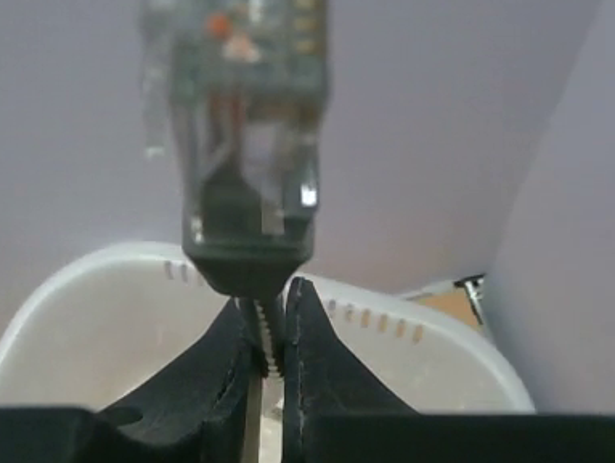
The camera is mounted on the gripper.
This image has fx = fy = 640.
In this picture, how far from the camera is the spot at pixel column 464, row 278 (mm)? A rough figure will do. Just the number.
587

How far is the spot at pixel column 408, row 121 from me, looking through this camera (mm)? A rough figure will do. Just the number.
398

Can you tell if the spot at pixel column 23, row 71 is more than 240mm away from the camera?
Yep.

